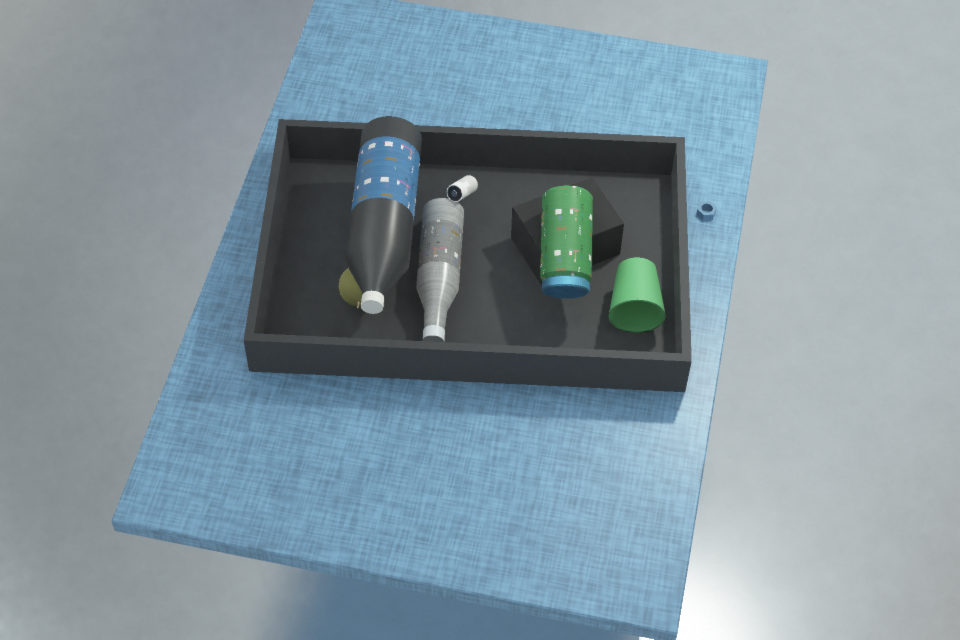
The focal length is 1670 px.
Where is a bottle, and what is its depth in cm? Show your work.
Location: (439, 263)
Endpoints: (418, 268), (459, 271)
Apparent size = sqrt((459 - 418)**2 + (271 - 268)**2) = 41 px
Actual size ~ 5.7 cm
Depth = focal length * actual size / apparent size = 1670 * 5.7 / 41 = 232.2 cm
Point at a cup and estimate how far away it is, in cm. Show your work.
Location: (636, 297)
Endpoints: (637, 258), (637, 332)
Apparent size = 332 - 258 = 74 px
Actual size ~ 10.5 cm
Depth = focal length * actual size / apparent size = 1670 * 10.5 / 74 = 237.0 cm
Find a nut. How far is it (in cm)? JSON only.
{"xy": [706, 206], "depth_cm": 246.7}
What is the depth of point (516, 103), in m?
2.59
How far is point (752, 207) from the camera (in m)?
3.30
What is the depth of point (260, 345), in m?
2.24
